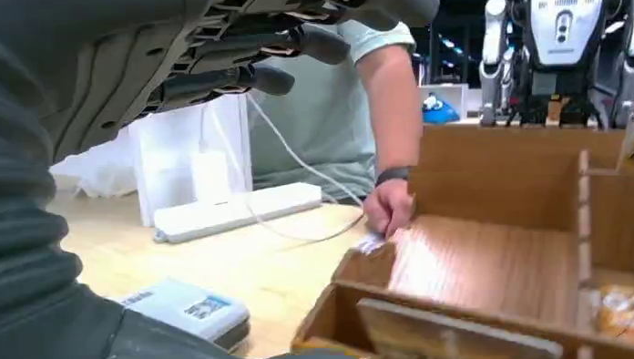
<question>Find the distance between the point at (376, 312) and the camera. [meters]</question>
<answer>0.108 meters</answer>
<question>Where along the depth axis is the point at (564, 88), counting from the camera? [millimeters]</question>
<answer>1845 millimeters</answer>
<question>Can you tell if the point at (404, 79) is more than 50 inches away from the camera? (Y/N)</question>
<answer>N</answer>
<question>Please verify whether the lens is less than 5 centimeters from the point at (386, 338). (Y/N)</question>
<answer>N</answer>
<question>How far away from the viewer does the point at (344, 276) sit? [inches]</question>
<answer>6.8 inches</answer>
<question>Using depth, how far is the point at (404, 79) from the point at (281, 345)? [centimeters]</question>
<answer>46.1 centimeters</answer>
